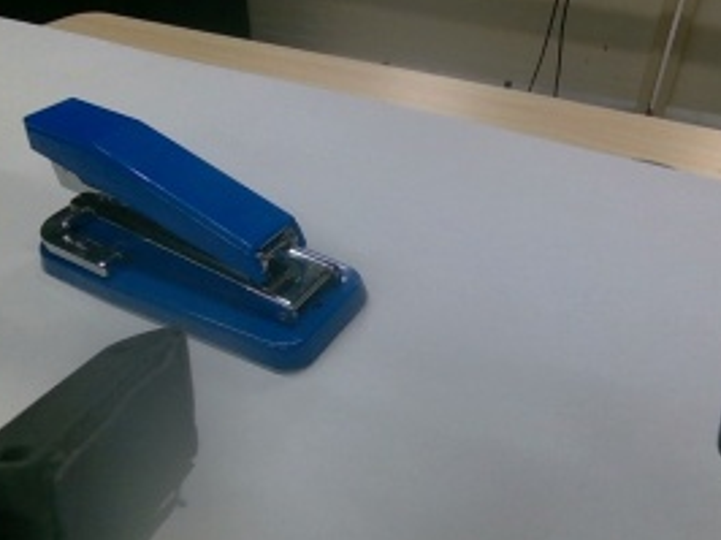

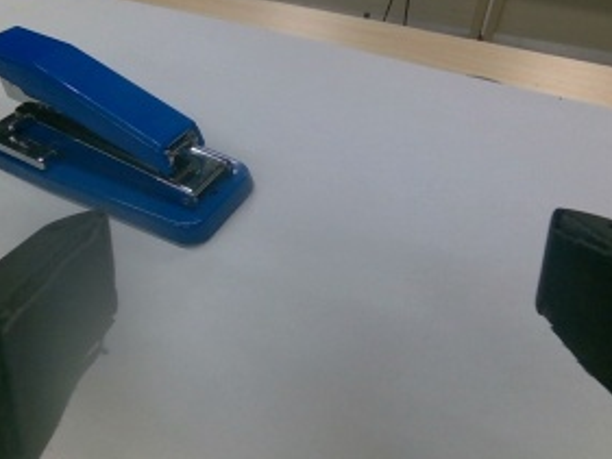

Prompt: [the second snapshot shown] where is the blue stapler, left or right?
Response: left

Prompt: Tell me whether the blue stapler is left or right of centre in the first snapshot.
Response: left

